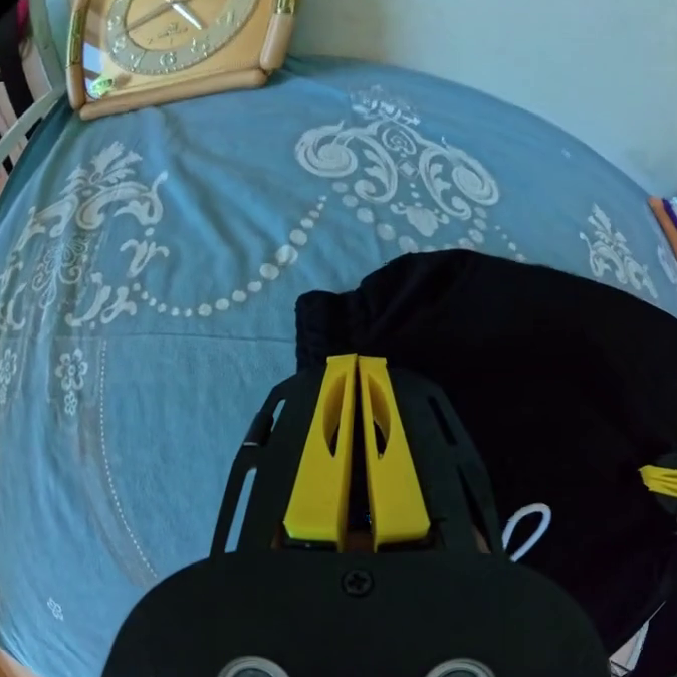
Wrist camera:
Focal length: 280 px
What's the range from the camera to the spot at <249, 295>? 41.1 cm
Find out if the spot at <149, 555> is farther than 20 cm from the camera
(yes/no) Yes
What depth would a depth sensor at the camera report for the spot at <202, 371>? 36.7 cm
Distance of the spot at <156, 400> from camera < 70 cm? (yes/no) Yes
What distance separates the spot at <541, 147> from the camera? 71.4 cm
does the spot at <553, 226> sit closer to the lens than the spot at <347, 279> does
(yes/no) No
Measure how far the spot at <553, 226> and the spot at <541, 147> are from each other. 45.0 cm
